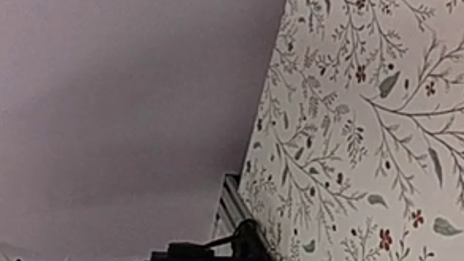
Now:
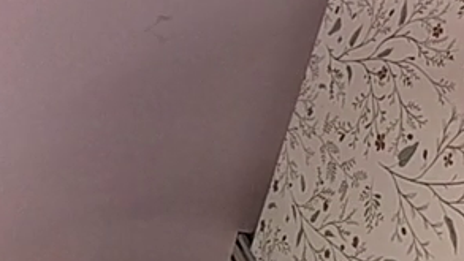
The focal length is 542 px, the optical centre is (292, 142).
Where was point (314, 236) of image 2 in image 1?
[299, 174]
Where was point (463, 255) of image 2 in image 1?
[448, 188]
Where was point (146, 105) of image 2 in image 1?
[123, 50]
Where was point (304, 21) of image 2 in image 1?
out of view
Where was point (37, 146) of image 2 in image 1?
[15, 100]
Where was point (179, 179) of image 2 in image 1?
[162, 123]
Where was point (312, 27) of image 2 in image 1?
out of view
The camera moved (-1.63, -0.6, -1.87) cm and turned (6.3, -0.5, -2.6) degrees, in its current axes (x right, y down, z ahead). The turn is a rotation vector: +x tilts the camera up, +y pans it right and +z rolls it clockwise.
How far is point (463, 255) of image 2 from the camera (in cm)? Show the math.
Match in image 1: (448, 188)
Lens distortion: too large to triangulate
Estimated depth ≈ 40.2 cm
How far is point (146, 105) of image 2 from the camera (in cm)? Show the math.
Match in image 1: (123, 50)
Lens distortion: too large to triangulate
Estimated depth ≈ 74.0 cm
